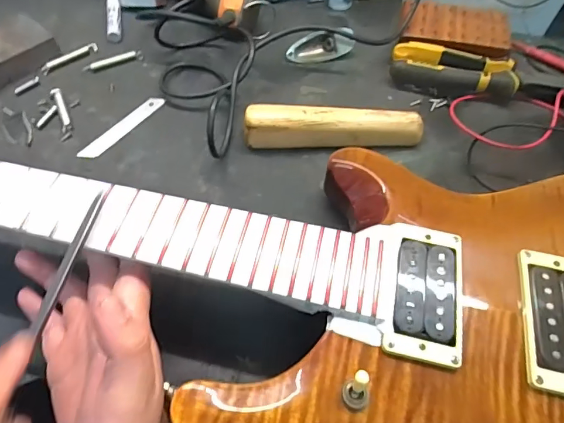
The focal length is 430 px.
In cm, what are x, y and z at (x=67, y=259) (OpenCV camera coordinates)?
(-13.8, 3.1, 27.5)

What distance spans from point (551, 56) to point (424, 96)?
0.548 feet

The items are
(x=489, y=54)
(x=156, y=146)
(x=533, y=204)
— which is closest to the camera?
(x=533, y=204)

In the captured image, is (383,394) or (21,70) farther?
(21,70)

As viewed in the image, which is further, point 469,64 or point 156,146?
point 469,64

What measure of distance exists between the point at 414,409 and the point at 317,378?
58mm

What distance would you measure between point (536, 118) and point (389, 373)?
1.116ft

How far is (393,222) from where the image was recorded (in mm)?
314

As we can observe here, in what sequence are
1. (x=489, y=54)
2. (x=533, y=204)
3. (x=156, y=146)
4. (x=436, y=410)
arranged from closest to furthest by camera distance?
(x=436, y=410)
(x=533, y=204)
(x=156, y=146)
(x=489, y=54)

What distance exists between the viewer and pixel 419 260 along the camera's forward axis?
291mm

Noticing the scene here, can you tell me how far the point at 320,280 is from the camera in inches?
13.49

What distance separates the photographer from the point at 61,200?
0.305 metres

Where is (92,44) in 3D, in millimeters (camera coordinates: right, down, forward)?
(-223, -196, 502)

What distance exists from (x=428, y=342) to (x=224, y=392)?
0.412ft

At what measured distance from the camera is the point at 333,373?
10.12 inches

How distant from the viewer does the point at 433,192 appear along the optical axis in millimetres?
338

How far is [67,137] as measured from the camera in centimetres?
43.0

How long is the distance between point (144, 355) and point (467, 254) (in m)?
0.218

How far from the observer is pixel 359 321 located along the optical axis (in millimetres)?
272

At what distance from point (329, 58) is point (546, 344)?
0.364 m

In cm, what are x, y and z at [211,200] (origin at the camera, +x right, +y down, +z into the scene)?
(-6.5, -1.0, 39.8)

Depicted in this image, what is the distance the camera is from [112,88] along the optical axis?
1.548 feet

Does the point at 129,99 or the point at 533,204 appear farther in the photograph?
the point at 129,99
